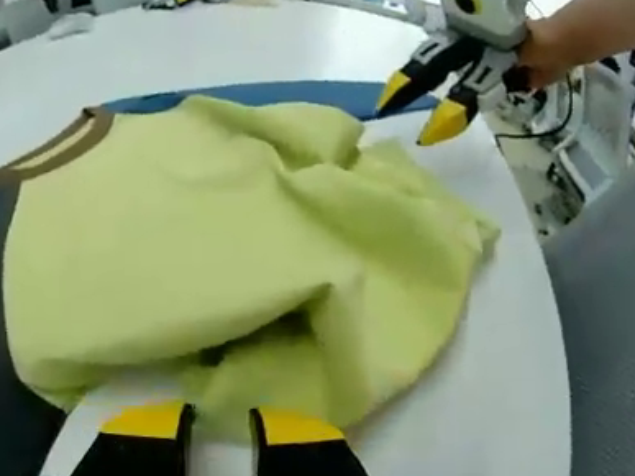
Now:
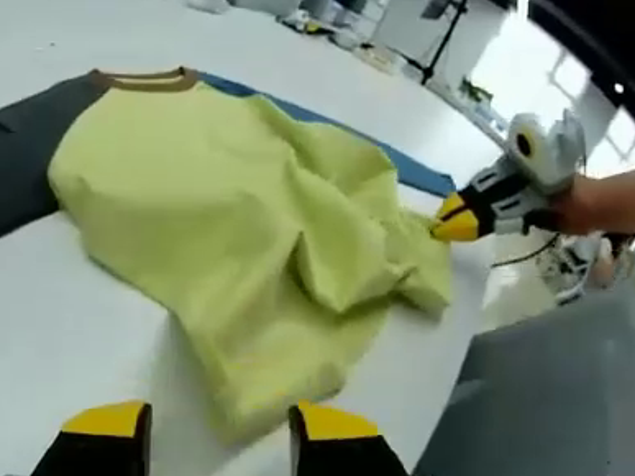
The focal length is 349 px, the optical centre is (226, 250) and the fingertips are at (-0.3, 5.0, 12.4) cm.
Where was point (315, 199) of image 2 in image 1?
[342, 204]
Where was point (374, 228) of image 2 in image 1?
[420, 203]
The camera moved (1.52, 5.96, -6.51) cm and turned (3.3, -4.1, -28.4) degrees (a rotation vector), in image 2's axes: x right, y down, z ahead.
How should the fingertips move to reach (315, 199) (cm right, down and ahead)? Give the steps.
In image 1: (342, 204)
Lens distortion: small
Corrected for the turn = (342, 204) rotated by (-3.3, 4.1, 28.4) degrees = (373, 291)
Shift in y = 291 - 199 = 92 px
Pixels from centre = 291 - 250 = 41 px
Depth = (focal length · move down - pixels from centre · move ahead) / shift = (349 · 5.96 - 41 · (-6.51)) / 92 = (2080.04 - (-266.91)) / 92 = 2346.95 / 92 = 25.5 cm
Right of the camera ≈ 6.7 cm
Down from the camera ≈ -3.8 cm
From the fingertips = (right, down, depth) - fingertips = (6.7, -3.8, 25.5) - (-0.3, 5.0, 12.4) = (7.0, -8.8, 13.1) cm
Between the fingers? no
